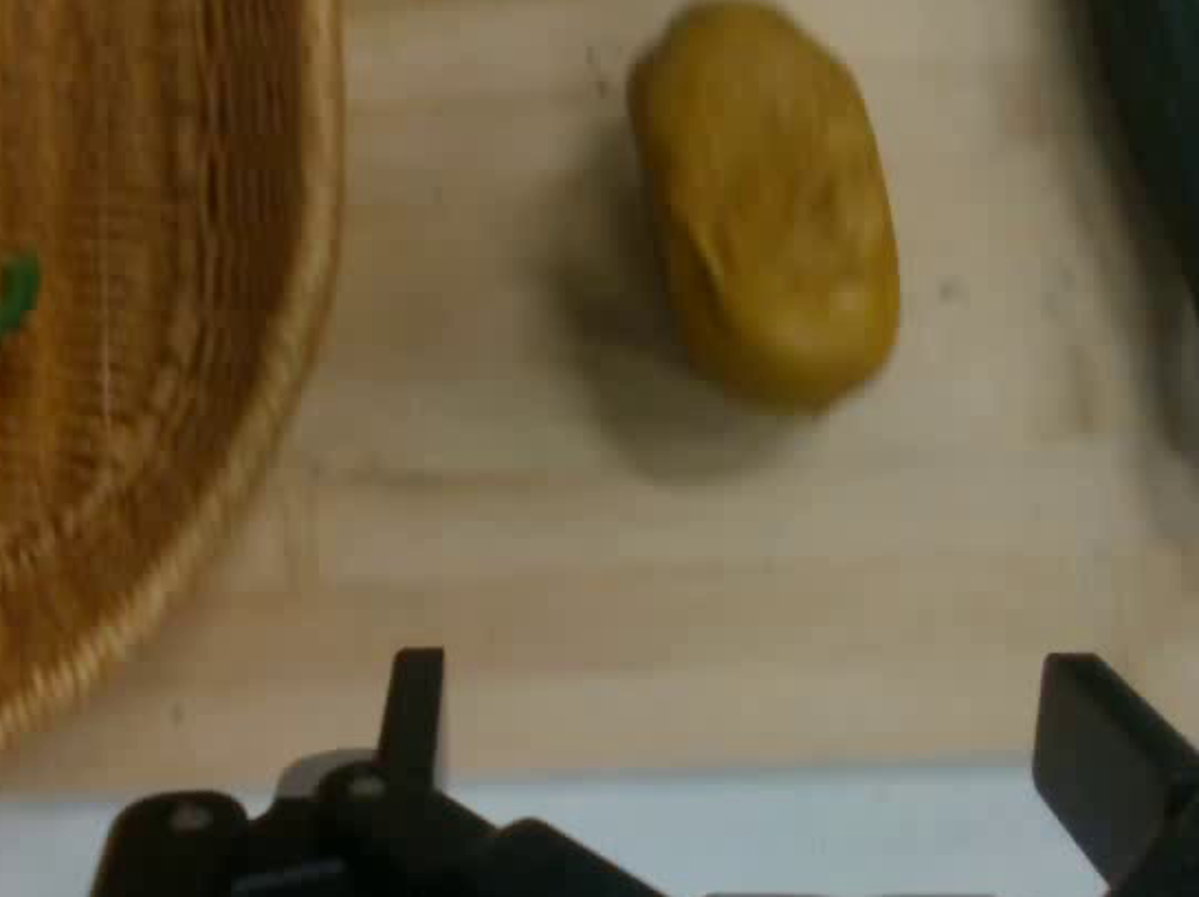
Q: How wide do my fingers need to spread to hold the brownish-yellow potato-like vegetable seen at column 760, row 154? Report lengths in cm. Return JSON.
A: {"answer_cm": 4.7}
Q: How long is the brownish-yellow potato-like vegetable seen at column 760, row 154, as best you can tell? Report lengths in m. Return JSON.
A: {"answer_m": 0.089}
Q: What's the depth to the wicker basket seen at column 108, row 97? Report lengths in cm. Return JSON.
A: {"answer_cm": 33.8}
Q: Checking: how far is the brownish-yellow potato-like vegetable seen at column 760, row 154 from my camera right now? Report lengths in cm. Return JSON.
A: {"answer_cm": 27.6}
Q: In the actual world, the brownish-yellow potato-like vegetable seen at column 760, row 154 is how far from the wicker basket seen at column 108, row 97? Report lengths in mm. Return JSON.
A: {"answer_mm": 167}
